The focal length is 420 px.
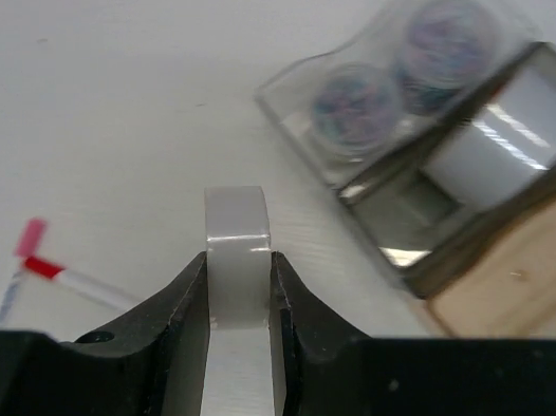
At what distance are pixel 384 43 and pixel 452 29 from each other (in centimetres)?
6.6

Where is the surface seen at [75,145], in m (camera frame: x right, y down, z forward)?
(-0.165, -0.051, 0.329)

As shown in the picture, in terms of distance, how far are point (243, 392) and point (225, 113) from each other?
8.32 inches

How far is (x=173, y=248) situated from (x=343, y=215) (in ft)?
0.43

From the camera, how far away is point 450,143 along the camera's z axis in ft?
0.82

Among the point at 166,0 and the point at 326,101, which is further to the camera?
the point at 166,0

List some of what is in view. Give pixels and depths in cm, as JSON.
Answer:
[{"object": "bins", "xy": [285, 94], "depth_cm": 32.8}, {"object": "tape roll", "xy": [236, 223], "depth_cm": 15.1}]

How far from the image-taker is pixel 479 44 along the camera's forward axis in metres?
0.27

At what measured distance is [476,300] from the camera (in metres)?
0.30

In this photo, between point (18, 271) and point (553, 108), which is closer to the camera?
point (553, 108)

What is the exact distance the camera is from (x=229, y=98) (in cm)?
32.9

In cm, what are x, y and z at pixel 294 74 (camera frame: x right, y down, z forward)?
(1.3, -10.5, 33.0)

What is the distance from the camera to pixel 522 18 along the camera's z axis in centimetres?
33.0

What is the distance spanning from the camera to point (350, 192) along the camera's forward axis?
25.1 centimetres

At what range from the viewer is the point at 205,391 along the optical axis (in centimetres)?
29.6

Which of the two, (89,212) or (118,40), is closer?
(89,212)

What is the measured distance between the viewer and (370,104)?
276 millimetres

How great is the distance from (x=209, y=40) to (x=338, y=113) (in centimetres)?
13.4
